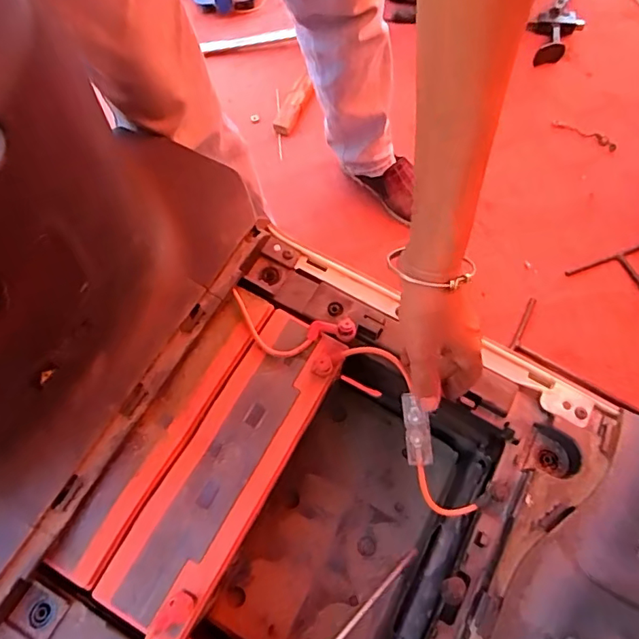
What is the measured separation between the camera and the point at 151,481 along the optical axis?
0.393m

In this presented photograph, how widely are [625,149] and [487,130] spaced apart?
883mm

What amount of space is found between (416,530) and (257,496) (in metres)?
0.229

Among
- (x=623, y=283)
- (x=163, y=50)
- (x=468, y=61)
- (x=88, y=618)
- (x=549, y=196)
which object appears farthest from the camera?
(x=549, y=196)

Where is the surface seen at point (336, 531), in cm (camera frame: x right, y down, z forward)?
(1.8, 22.9, 54.4)

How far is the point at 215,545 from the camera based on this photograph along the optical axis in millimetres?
375

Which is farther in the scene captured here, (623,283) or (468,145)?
(623,283)

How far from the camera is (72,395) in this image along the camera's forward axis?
1.202 feet

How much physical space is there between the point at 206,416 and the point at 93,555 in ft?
0.418

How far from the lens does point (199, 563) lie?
371 mm

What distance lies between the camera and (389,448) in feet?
1.878

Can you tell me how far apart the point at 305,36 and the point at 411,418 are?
0.509m

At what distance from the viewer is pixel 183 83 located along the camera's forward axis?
475 millimetres

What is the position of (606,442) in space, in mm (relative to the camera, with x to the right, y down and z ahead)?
(234, 101, 410)

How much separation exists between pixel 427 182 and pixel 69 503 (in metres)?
0.334

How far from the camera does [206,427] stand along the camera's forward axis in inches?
16.07

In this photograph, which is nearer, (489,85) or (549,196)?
(489,85)

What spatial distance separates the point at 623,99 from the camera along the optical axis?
3.401 feet

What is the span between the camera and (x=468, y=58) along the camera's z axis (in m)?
0.265

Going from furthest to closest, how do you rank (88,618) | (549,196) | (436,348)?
1. (549,196)
2. (88,618)
3. (436,348)

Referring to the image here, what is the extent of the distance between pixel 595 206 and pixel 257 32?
32.79 inches

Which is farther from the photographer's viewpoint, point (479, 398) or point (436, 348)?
point (479, 398)

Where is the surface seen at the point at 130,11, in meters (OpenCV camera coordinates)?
(-0.153, -0.250, 0.408)
